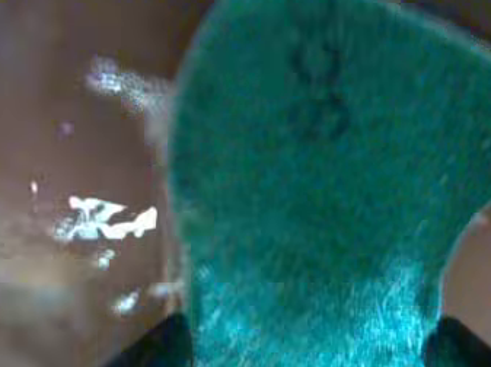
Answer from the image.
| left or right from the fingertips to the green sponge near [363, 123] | right |
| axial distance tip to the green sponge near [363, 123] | 1.1 inches |
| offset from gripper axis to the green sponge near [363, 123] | 0.5 inches to the right; 1.4 inches up |
